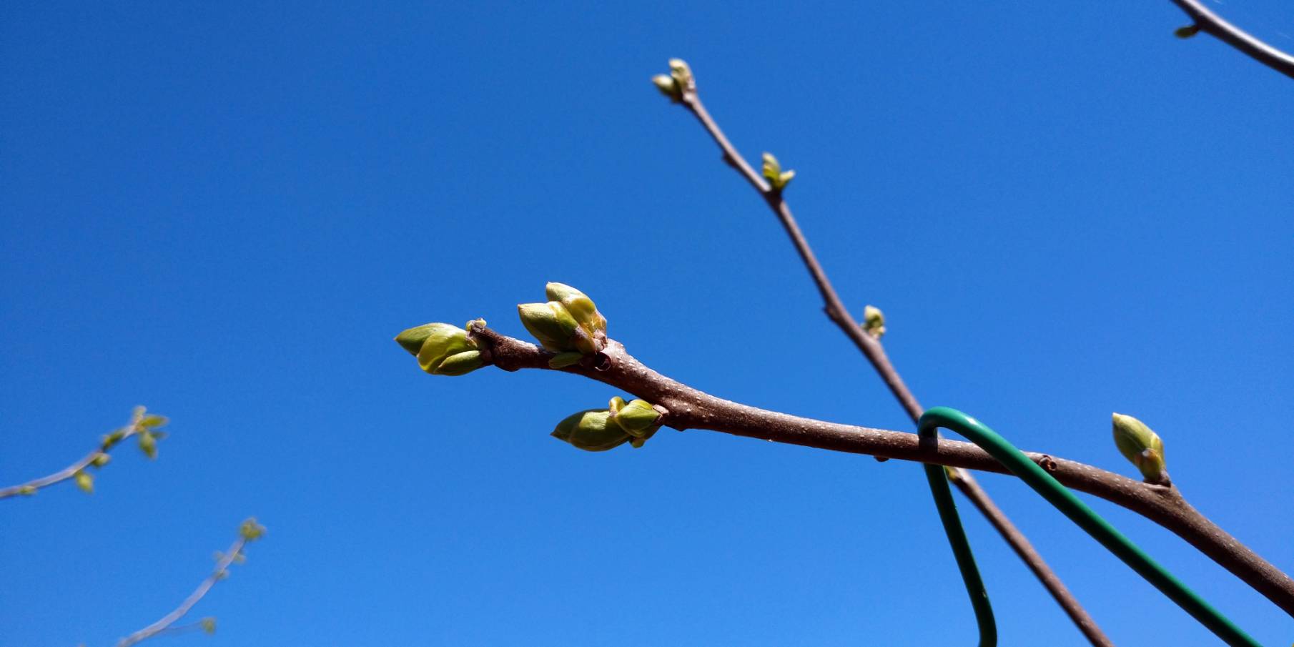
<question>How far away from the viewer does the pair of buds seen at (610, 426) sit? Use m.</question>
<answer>0.119 metres.</answer>
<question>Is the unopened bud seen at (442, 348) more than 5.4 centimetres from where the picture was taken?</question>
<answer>Yes.</answer>
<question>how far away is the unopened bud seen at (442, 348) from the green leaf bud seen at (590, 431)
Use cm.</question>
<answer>2.6 centimetres.</answer>
